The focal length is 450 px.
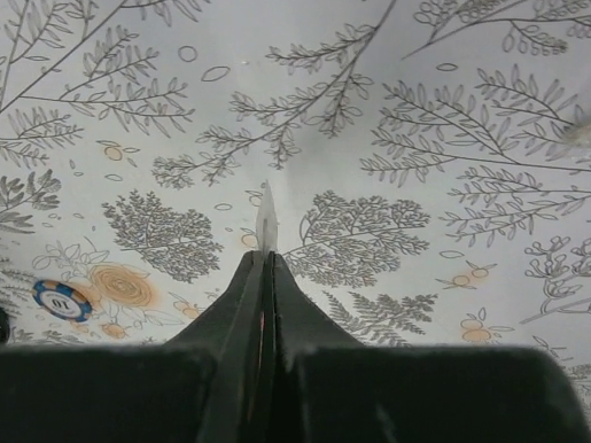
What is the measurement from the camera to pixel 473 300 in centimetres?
21.1

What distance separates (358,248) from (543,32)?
0.348 ft

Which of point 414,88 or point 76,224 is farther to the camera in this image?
point 76,224

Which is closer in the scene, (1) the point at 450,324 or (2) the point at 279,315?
(2) the point at 279,315

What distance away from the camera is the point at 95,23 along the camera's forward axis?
0.484 ft

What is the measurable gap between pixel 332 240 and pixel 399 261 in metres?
0.031

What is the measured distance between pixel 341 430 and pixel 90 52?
16.1cm

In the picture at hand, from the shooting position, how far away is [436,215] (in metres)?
0.180

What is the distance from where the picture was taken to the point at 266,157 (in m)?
0.175

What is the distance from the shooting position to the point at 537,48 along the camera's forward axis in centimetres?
13.1

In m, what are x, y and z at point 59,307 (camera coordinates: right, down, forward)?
(-0.153, 0.055, 0.282)

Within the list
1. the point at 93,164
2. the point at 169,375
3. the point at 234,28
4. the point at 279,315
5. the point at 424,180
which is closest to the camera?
the point at 169,375

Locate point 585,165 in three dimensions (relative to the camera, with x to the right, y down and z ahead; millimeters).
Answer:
(97, -19, 155)

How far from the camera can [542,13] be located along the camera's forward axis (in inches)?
4.92

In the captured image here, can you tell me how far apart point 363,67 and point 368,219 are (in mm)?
67

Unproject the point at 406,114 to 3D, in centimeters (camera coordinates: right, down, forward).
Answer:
(3.7, -3.6, 15.2)

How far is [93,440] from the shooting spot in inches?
1.09

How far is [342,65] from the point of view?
14.5 cm

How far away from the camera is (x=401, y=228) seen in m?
0.188

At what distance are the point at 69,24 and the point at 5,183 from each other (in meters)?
0.104

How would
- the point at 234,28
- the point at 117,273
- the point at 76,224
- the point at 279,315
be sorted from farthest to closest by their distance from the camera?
the point at 117,273, the point at 76,224, the point at 234,28, the point at 279,315

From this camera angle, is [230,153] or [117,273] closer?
[230,153]

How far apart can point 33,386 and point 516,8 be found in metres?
0.142
